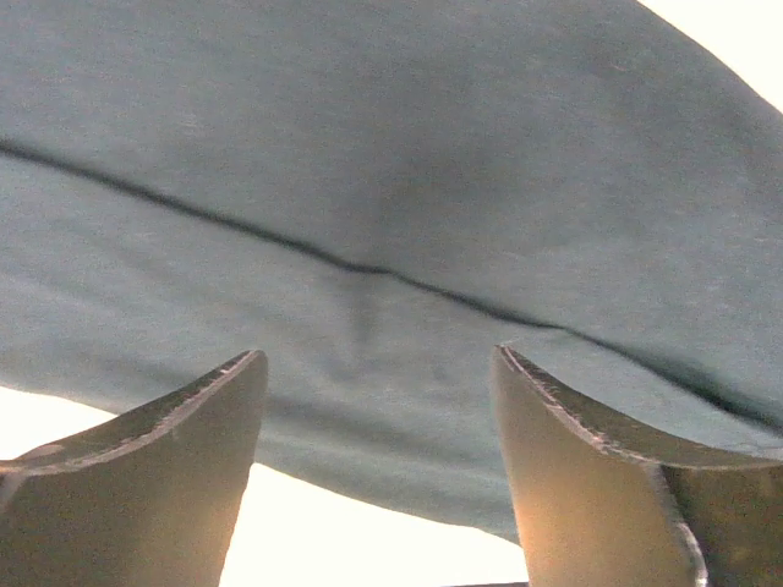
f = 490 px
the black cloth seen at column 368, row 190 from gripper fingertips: 0.06 m
